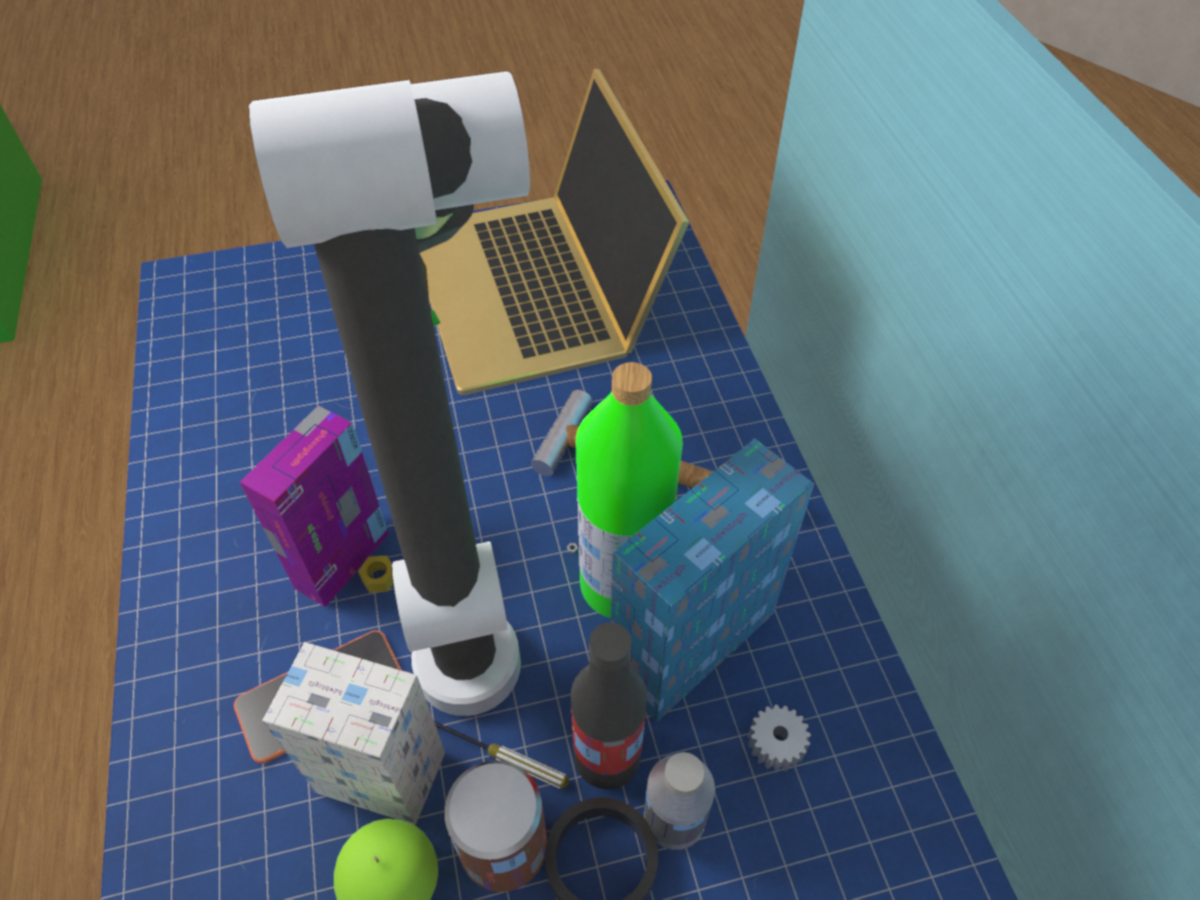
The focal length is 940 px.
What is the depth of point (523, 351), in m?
1.141
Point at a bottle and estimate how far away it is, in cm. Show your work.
Location: (622, 475)
Endpoints: (578, 490), (676, 490)
Size in the image = 676 − 578 = 98 px
Real size ≈ 8.2 cm
Depth = focal length × real size ÷ size in the image = 940 × 8.2 ÷ 98 = 78.7 cm
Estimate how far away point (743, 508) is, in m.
0.746
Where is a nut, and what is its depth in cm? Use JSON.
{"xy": [373, 567], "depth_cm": 96.2}
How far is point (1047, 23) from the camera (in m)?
3.134
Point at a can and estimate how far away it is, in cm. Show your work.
Location: (497, 825)
Endpoints: (449, 833), (543, 819)
Size in the image = √((543 − 449)² + (833 − 819)²) = 95 px
Real size ≈ 7.1 cm
Depth = focal length × real size ÷ size in the image = 940 × 7.1 ÷ 95 = 70.3 cm
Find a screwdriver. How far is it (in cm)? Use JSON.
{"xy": [518, 759], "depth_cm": 83.8}
